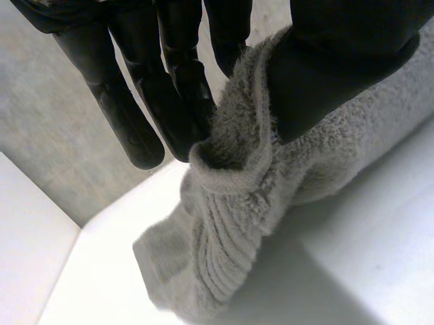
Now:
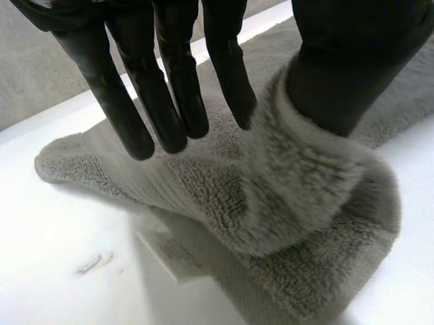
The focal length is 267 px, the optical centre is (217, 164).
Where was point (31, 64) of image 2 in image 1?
[108, 161]
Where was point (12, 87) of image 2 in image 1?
[95, 182]
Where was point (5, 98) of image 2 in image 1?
[90, 192]
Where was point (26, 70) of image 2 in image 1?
[105, 166]
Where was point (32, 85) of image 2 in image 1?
[110, 178]
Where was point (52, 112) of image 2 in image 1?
[128, 199]
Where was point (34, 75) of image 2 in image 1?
[111, 169]
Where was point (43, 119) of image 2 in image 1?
[121, 208]
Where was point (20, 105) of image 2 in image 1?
[101, 196]
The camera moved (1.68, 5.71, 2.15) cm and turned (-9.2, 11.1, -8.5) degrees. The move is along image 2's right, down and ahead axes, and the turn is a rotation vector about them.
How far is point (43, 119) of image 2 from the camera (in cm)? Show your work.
Match in image 1: (121, 208)
Lens distortion: small
Corrected for the turn = (121, 208) rotated by (9.2, -11.1, 8.5) degrees = (56, 147)
Parallax in y = 147 - 119 = 28 px
Pixels from centre = 147 - 164 = -17 px
Depth = (focal length * move down - pixels from centre * move ahead) / parallax = (267 * 5.71 - (-17) * 2.15) / 28 = (1524.57 - (-36.55)) / 28 = 1561.12 / 28 = 55.8 cm
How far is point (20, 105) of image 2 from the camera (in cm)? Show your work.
Match in image 1: (101, 196)
Lens distortion: small
Corrected for the turn = (101, 196) rotated by (9.2, -11.1, 8.5) degrees = (33, 131)
Parallax in y = 131 - 105 = 26 px
Pixels from centre = 131 - 164 = -33 px
Depth = (focal length * move down - pixels from centre * move ahead) / parallax = (267 * 5.71 - (-33) * 2.15) / 26 = (1524.57 - (-70.95)) / 26 = 1595.52 / 26 = 61.4 cm
